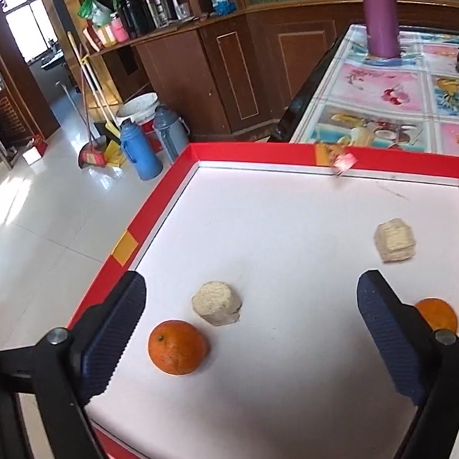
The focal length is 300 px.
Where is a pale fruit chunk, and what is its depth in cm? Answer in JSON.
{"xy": [216, 304], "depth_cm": 17.2}
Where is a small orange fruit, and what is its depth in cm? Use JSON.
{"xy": [178, 348], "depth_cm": 14.5}
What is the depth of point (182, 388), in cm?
15.2
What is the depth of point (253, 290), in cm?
19.3
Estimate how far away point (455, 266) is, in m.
0.166
